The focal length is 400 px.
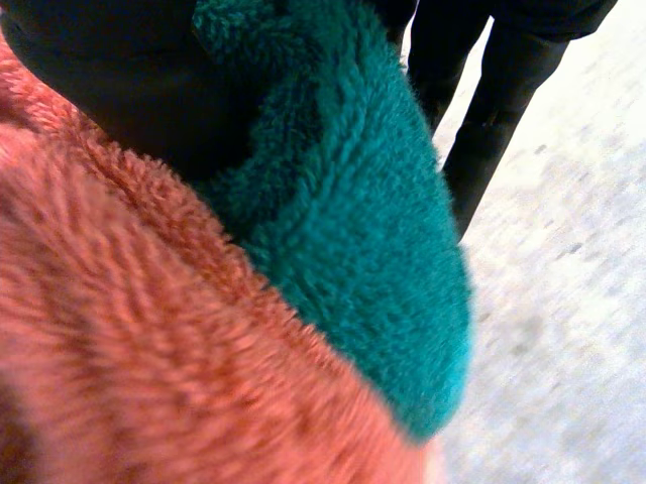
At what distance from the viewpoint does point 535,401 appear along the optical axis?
0.453m

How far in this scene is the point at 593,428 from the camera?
0.439 meters

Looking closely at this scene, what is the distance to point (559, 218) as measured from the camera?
0.490m

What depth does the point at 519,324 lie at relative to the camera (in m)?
0.473

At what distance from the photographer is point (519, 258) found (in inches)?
19.23

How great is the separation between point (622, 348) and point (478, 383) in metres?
0.165

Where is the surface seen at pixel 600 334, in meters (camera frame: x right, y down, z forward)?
(0.325, 0.111, 0.456)

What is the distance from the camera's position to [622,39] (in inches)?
20.58

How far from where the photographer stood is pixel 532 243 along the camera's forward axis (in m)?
0.489

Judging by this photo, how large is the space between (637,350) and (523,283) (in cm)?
13.8

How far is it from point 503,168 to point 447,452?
1.166 feet

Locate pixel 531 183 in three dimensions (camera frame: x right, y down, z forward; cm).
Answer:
(27.0, -7.1, 50.5)

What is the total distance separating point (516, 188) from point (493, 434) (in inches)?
11.80

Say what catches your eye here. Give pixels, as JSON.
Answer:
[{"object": "orange cloth", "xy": [122, 334]}, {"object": "green cloth", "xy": [363, 223]}]

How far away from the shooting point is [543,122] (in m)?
0.518
